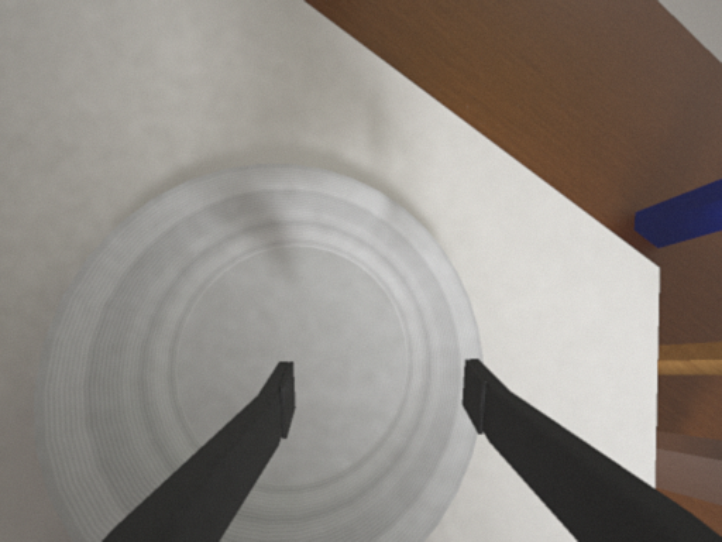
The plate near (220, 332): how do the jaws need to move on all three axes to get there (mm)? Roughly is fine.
left by 82, up by 3, forward by 48
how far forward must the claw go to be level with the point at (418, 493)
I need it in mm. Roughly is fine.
32
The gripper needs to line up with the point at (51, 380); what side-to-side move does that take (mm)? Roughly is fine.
left by 135
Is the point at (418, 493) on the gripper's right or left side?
right
